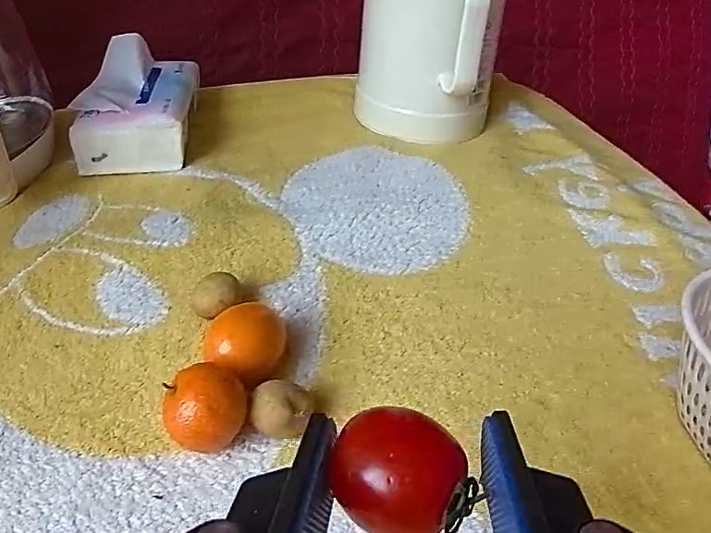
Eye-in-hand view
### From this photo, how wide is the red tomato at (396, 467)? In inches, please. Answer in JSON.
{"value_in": 1.0}

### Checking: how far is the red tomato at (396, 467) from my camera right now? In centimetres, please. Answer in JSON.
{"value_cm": 10.4}

